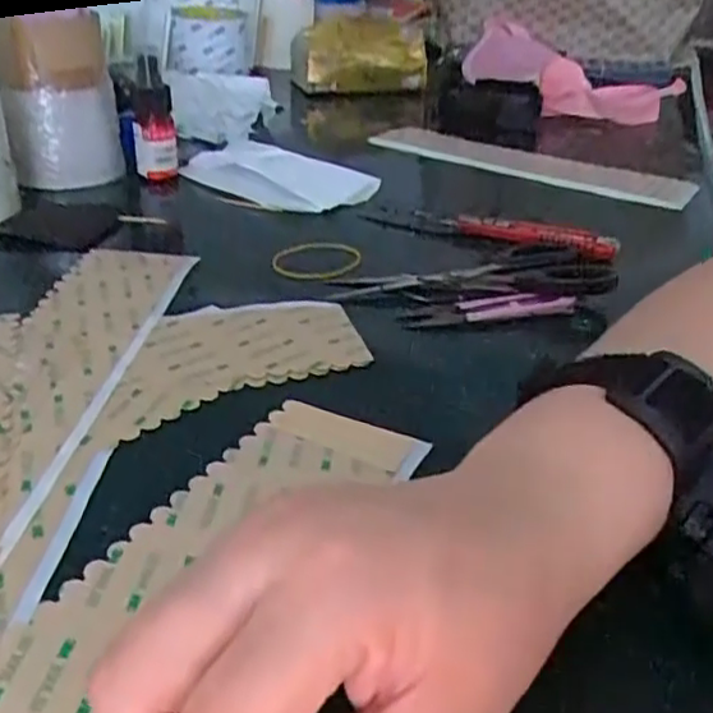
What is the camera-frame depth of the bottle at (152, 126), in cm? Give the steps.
Edges: (150, 54), (158, 182)
Real size across the view ~ 9.9 cm
Size in the image = sqrt((158 - 150)**2 + (182 - 54)**2) = 128 px
Focal length ~ 750 px
Distance from the camera = focal length * real size / size in the image = 750 * 9.9 / 128 = 58.0 cm
